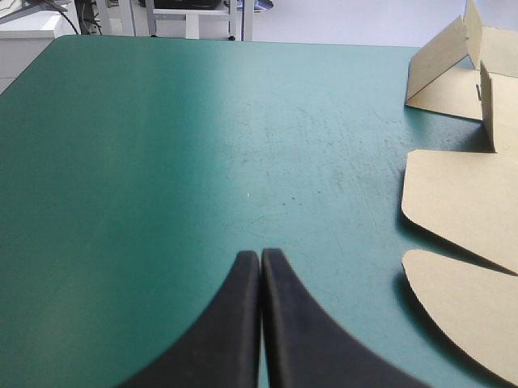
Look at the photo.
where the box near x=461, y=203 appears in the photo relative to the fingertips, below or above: above
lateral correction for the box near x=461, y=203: right: 21.4 centimetres
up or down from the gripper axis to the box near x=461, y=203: down
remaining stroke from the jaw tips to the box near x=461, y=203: 27.8 centimetres
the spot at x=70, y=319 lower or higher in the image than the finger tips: lower
